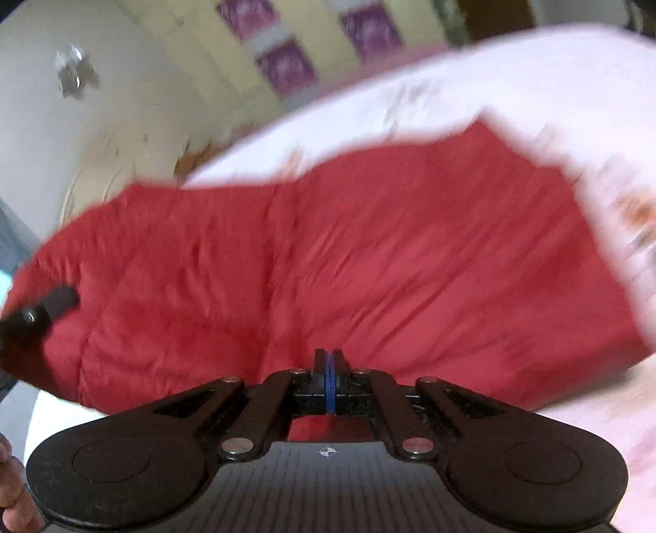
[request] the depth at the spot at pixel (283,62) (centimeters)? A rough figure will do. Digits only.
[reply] 184
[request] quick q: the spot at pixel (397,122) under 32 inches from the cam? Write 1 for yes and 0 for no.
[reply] 1
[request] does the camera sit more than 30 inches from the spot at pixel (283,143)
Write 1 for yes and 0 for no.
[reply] 0
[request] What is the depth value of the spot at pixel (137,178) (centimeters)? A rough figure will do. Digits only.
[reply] 136
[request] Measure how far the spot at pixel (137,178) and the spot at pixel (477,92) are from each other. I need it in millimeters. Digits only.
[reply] 1669
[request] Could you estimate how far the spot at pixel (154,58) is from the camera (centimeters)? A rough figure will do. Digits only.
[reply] 154
